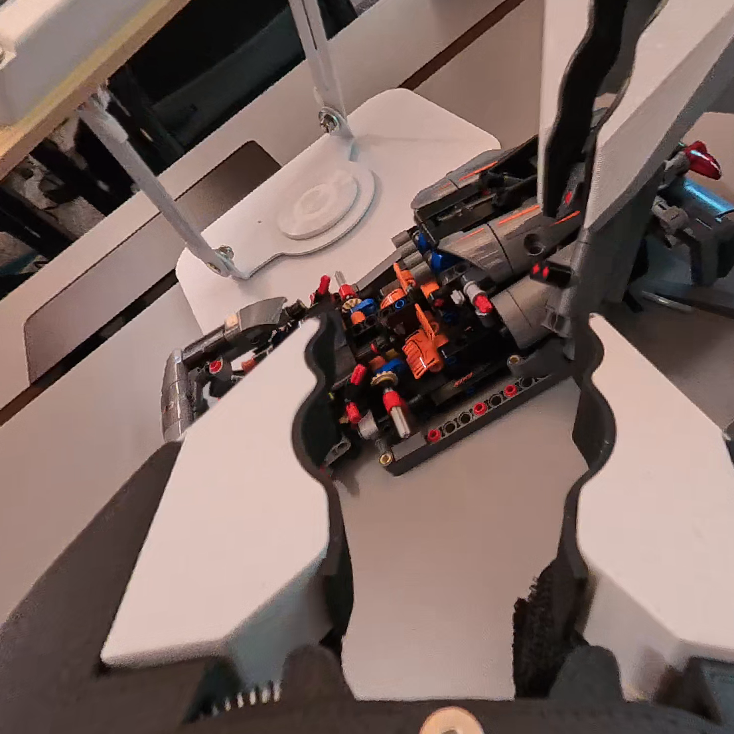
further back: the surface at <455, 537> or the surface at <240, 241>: the surface at <240, 241>
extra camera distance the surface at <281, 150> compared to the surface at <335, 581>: 15.6 in
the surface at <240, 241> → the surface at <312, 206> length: 2.6 in
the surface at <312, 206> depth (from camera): 15.0 in
